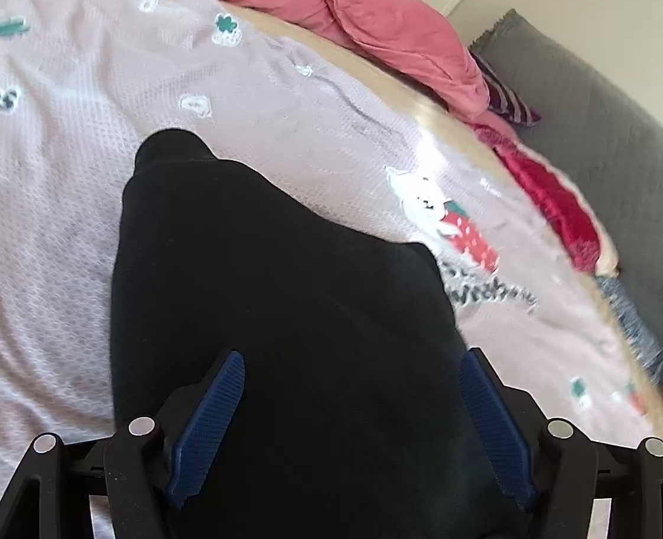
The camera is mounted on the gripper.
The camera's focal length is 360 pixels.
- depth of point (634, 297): 88 centimeters
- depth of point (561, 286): 53 centimeters
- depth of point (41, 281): 13 centimeters
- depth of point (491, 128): 113 centimeters
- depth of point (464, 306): 31 centimeters
